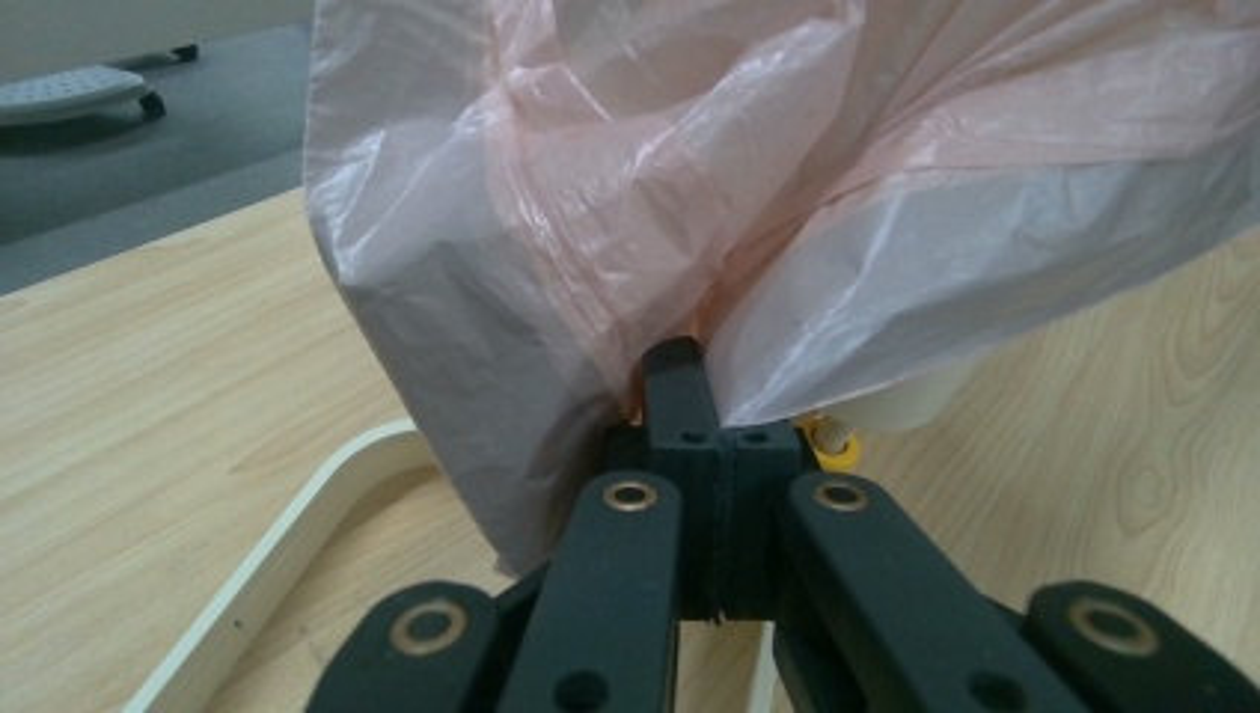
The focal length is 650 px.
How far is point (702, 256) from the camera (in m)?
0.112
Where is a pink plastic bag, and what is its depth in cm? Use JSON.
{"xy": [836, 185], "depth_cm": 10.7}
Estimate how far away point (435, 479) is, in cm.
27.0
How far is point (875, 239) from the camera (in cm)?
9.5
